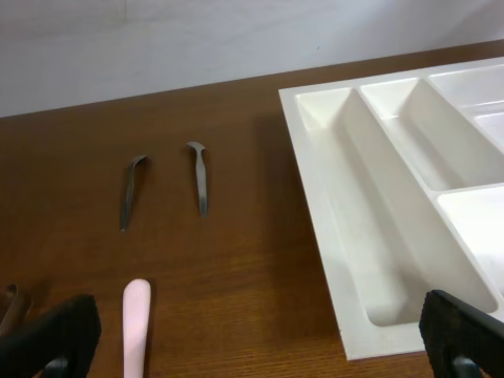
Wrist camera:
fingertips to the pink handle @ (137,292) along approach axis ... 13.8 cm
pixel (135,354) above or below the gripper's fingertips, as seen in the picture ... below
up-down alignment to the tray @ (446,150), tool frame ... 4.8 cm down
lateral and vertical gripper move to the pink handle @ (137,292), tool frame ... 10.1 cm to the left and 12.2 cm down
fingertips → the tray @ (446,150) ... 33.4 cm
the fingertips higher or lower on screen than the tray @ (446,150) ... lower
